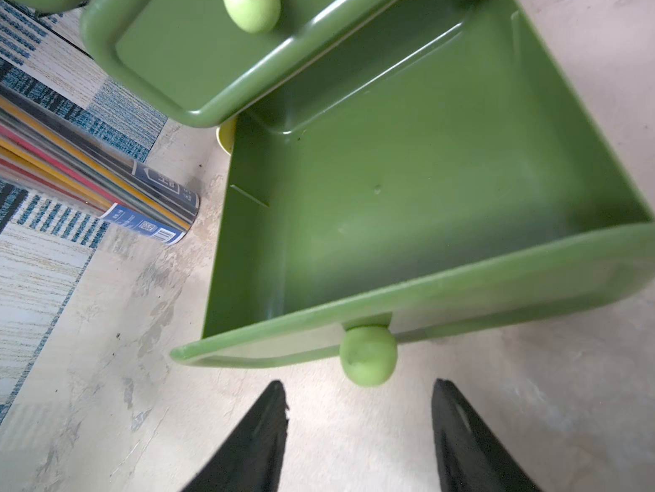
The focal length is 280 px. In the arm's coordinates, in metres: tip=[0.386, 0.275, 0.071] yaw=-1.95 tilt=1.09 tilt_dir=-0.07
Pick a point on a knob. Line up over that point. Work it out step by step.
Knob: at (367, 356)
Where the gripper would land: (420, 406)
Error right in the image ~ -0.004 m
Error up in the image ~ 0.015 m
Image right, in the arm's axes = (cos(yaw), sin(yaw)) = (cos(-1.95), sin(-1.95)) = (-0.370, -0.929)
Image up, in the arm's axes = (-sin(yaw), cos(yaw)) = (0.929, -0.370)
Move = error right * image right + error up * image up = -0.004 * (-0.370, -0.929) + 0.015 * (0.929, -0.370) = (0.015, -0.002) m
New position = tip + move = (0.386, 0.275) + (0.015, -0.002) = (0.401, 0.273) m
Length of the move = sqrt(0.015**2 + (-0.002)**2) = 0.015 m
Lined up before moving (within 0.02 m)? 0.015 < 0.02, so yes
